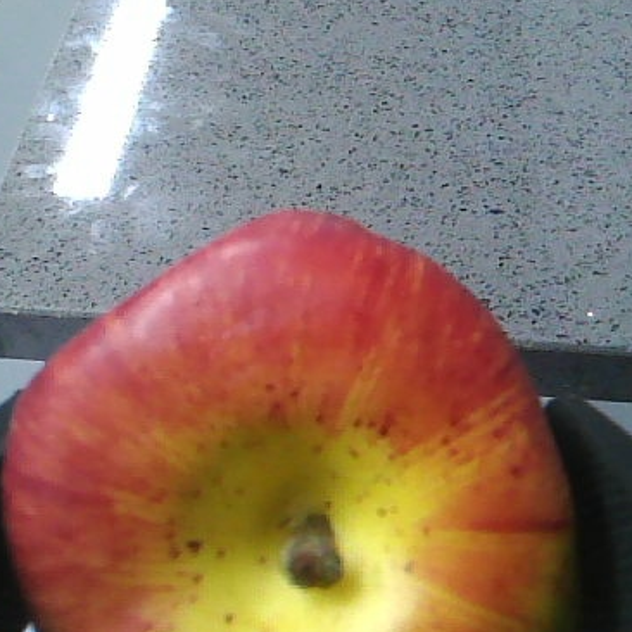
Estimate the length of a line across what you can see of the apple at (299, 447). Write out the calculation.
Actual size ≈ 6.1 cm
Endpoints: (7, 447), (555, 447)
Apparent size = 555 − 7 = 548 px
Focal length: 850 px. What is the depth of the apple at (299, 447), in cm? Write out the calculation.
Depth = focal length × actual size / apparent size = 850 × 6.1 / 548 = 9.5 cm
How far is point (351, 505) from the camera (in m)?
0.094
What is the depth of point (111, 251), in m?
0.359
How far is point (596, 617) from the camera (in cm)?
9.3
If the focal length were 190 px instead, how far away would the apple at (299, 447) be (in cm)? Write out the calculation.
Depth = focal length × actual size / apparent size = 190 × 6.1 / 548 = 2.1 cm
